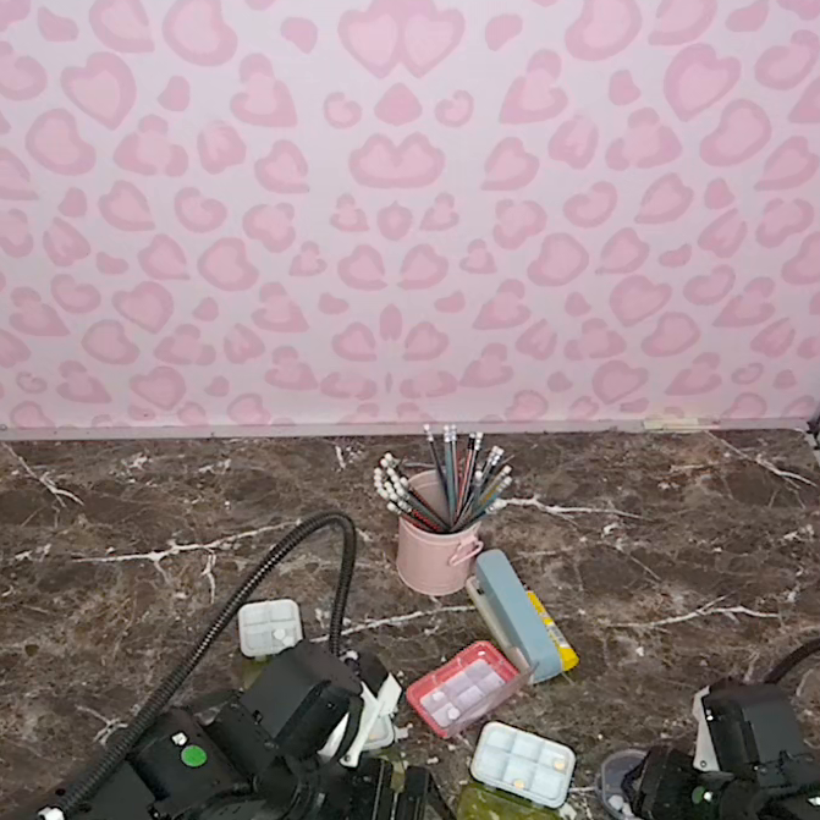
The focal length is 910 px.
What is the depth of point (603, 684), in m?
0.995
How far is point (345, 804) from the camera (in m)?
0.669
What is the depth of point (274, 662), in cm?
60.2
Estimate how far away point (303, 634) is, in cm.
102.4
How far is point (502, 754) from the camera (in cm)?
92.6
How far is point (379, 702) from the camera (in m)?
0.724
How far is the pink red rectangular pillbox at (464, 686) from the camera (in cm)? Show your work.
Edge pixels: (418, 716), (511, 657)
Real span ≈ 12.1 cm
Apparent span = sqrt((511 - 418)^2 + (716 - 657)^2) = 110 px
Depth = focal length * real span / apparent span = 910 * 12.1 / 110 = 100.1 cm
